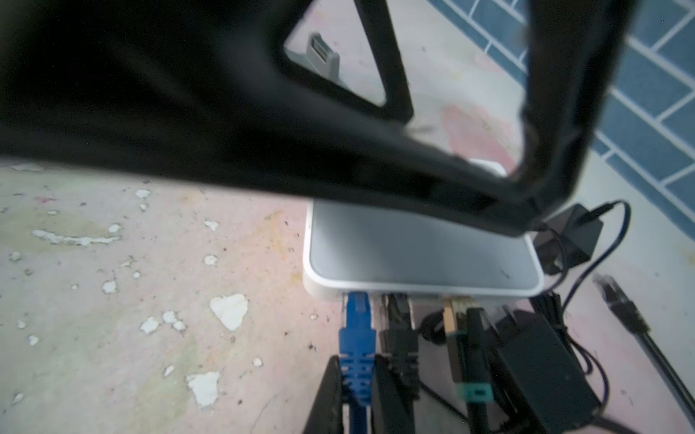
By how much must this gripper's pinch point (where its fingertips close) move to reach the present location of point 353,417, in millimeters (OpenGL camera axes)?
(1, -8, 15)

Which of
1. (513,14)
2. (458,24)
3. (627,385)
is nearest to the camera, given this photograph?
(627,385)

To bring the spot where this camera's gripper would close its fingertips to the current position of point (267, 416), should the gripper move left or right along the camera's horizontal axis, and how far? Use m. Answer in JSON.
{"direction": "left", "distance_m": 0.042}

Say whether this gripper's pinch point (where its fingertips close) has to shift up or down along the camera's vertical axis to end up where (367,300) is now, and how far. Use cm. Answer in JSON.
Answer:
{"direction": "up", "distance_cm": 2.4}

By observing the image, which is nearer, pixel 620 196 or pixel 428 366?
pixel 428 366

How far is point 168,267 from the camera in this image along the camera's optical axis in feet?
0.467

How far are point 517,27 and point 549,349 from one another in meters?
0.466

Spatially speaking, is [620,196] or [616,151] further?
[616,151]

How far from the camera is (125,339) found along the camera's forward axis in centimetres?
12.2

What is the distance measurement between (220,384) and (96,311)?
73 mm

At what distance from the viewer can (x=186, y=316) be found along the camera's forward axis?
0.133 meters

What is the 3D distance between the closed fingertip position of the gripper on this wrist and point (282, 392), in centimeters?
5.7

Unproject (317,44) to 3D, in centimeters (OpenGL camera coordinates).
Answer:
(-3.1, 14.9, -21.2)

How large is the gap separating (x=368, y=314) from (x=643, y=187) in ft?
1.485

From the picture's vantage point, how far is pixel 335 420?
6.5 centimetres

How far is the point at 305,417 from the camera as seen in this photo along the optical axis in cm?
12.4

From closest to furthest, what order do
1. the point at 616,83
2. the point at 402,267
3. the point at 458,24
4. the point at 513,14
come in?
the point at 402,267 < the point at 616,83 < the point at 513,14 < the point at 458,24

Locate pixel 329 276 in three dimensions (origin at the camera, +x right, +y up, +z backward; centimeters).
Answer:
(-0.9, -1.8, -9.3)

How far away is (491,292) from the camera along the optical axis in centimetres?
9.8

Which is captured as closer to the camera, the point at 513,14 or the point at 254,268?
the point at 254,268

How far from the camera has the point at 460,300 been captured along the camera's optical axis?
10.0cm

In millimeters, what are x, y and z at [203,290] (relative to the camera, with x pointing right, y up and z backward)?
(-87, -34, -141)

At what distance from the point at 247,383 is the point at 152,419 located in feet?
0.134

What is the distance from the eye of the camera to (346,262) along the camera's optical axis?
96mm

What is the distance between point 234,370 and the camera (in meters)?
0.127

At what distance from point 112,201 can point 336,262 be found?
0.157 metres

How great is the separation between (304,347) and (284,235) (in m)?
0.068
